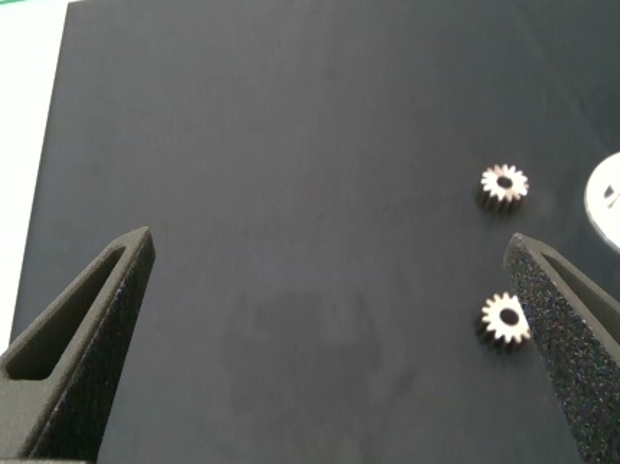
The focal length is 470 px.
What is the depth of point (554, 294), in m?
0.103
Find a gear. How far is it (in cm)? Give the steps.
Position in the image: (503, 180)
Endpoints: (480, 188), (528, 188)
Span in pixels = 528 - 480 = 48 px
Actual span ≈ 4.3 cm
Distance from the camera = focal length × actual span / span in pixels = 470 × 4.3 / 48 = 42.1 cm
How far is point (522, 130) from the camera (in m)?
0.495
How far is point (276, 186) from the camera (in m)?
0.481
